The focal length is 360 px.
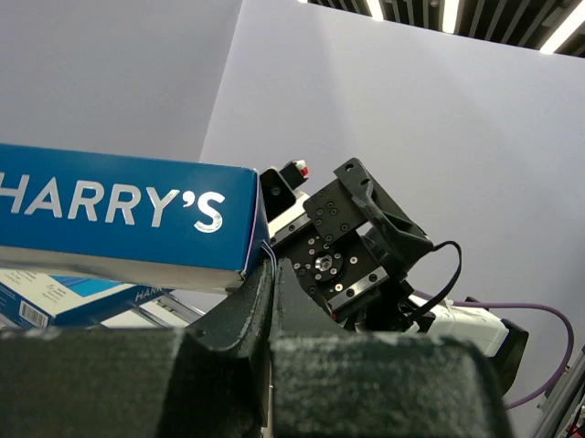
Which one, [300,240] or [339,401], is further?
[300,240]

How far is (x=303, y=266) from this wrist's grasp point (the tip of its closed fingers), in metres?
0.144

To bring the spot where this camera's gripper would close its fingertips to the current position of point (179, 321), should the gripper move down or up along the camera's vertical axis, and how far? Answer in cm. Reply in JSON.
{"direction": "down", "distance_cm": 10.9}

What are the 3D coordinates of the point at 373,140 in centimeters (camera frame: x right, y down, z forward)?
(20.1, -20.0, 87.4)

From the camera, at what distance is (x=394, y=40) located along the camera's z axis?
835mm

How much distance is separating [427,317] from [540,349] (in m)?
0.618

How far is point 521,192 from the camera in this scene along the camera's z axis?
2.545 feet

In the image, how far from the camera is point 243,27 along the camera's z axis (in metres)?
0.946

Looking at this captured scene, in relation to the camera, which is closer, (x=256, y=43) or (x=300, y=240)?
(x=300, y=240)

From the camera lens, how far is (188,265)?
110 mm

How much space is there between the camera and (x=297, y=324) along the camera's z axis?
3.15 inches

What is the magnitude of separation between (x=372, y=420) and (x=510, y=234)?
2.957ft

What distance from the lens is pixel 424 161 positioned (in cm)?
83.9

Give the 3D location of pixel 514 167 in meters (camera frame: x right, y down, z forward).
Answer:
(0.487, -0.122, 0.776)

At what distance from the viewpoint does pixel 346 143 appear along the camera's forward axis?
896 millimetres

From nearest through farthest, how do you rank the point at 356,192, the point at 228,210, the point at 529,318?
the point at 228,210
the point at 356,192
the point at 529,318

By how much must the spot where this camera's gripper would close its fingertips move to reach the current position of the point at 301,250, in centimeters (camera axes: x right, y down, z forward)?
(1.4, 0.6, 15.1)

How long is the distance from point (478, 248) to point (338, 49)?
57.9cm

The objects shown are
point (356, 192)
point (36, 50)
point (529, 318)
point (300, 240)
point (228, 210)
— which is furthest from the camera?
point (529, 318)

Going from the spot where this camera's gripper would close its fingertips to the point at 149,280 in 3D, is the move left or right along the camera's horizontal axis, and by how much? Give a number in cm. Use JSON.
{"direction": "left", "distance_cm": 4.6}

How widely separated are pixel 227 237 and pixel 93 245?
0.041 m

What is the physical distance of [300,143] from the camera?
36.86 inches

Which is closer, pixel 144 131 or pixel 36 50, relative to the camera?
pixel 36 50

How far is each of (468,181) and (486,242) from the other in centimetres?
14.5

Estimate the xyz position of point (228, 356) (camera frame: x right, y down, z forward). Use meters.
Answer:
(-0.007, 0.016, 0.042)

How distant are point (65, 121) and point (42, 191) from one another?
2.112 feet

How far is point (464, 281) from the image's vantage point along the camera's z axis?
83.4 cm
